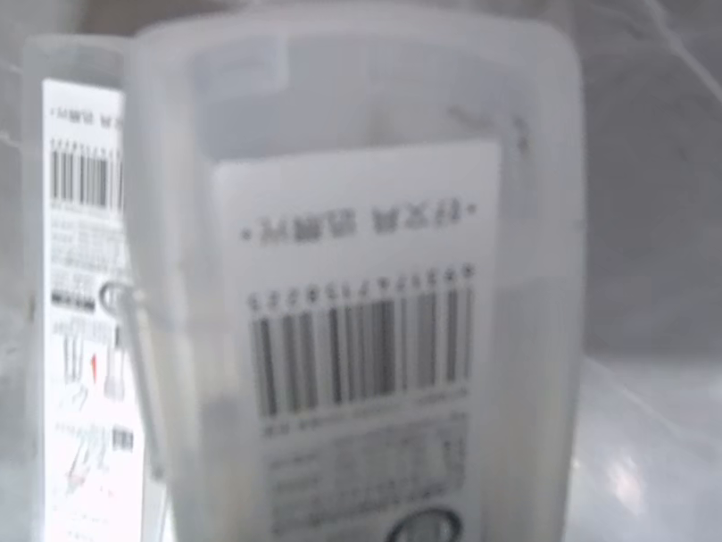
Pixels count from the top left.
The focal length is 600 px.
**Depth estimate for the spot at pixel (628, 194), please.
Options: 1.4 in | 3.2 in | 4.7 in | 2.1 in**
4.7 in

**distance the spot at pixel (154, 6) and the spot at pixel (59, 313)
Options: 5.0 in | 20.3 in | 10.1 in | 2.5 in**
2.5 in

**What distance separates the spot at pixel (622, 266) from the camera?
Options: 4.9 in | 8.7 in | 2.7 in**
4.9 in

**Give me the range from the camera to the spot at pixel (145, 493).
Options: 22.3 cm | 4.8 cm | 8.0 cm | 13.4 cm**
13.4 cm

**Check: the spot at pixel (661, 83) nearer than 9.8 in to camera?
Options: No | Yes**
Yes

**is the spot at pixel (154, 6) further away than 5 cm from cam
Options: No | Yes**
Yes

